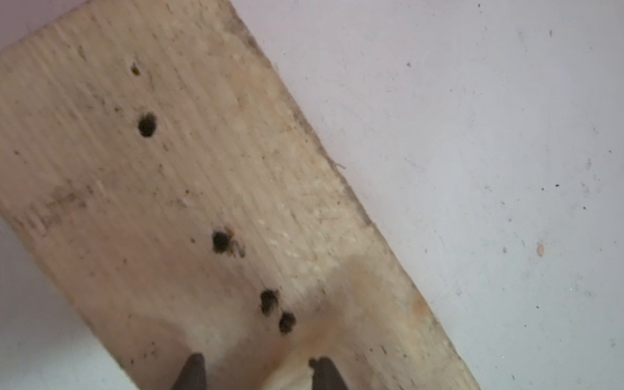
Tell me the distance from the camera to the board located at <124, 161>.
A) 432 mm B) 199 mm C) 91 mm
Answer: C) 91 mm
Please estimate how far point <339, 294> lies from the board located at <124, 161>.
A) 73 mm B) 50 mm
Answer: A) 73 mm
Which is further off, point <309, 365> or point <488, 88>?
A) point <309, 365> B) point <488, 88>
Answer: B) point <488, 88>
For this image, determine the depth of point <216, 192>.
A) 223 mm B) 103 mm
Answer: B) 103 mm
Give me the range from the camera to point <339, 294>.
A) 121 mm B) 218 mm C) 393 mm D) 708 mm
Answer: A) 121 mm
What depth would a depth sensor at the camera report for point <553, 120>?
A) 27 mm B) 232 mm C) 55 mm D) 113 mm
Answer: B) 232 mm
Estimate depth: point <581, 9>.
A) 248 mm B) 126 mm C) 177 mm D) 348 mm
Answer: A) 248 mm
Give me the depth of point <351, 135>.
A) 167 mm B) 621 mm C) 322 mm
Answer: A) 167 mm
